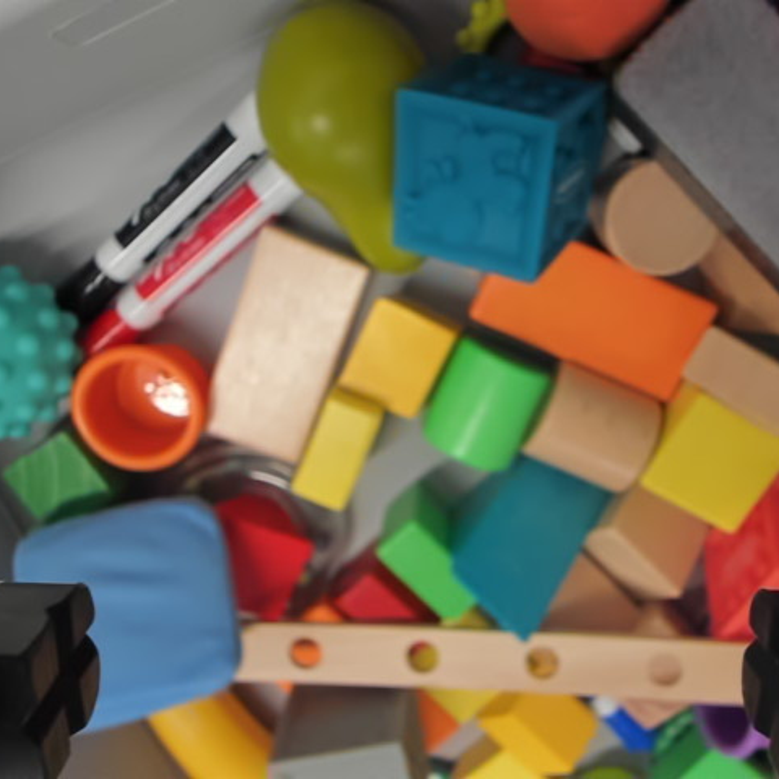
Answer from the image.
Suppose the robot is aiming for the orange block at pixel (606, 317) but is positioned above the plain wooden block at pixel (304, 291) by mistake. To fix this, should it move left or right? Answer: right
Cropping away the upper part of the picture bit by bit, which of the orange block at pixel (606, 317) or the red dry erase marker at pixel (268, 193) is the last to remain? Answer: the orange block
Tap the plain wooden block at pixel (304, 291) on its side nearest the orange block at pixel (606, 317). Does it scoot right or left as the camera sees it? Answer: left
